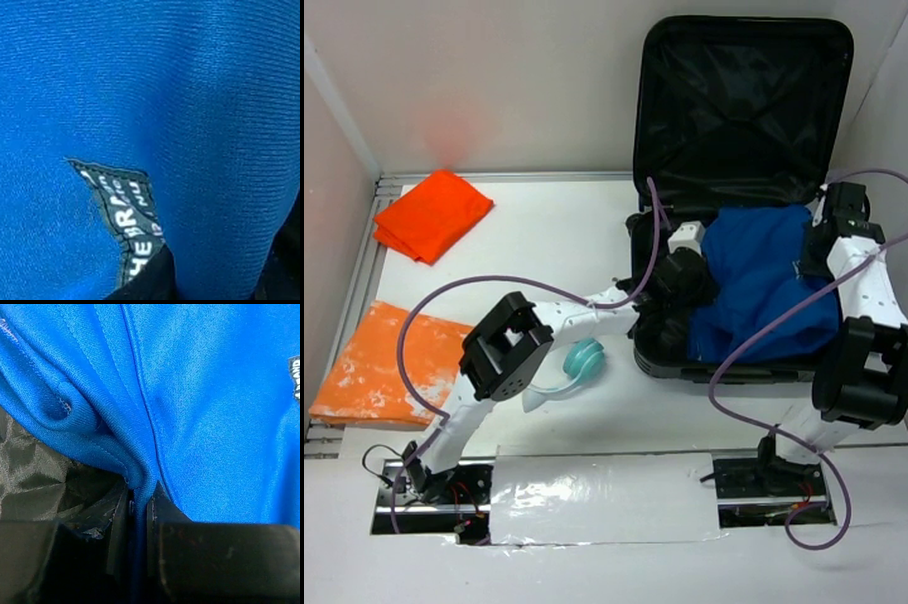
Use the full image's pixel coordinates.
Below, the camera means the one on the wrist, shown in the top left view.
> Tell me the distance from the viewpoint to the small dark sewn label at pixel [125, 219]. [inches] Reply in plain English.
Looking through the camera, the small dark sewn label at pixel [125, 219] is about 6.6 inches away.
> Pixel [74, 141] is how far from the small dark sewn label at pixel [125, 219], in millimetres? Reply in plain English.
The estimated distance from pixel [74, 141] to the small dark sewn label at pixel [125, 219] is 28 millimetres.
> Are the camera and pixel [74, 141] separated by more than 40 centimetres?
No.
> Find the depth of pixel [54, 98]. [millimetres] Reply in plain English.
The depth of pixel [54, 98] is 160 millimetres.
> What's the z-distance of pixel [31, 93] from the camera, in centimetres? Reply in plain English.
Along the camera's viewing axis, pixel [31, 93] is 16.2 centimetres out.
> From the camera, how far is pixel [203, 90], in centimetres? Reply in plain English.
From the viewpoint of this photo, pixel [203, 90] is 11.3 centimetres away.
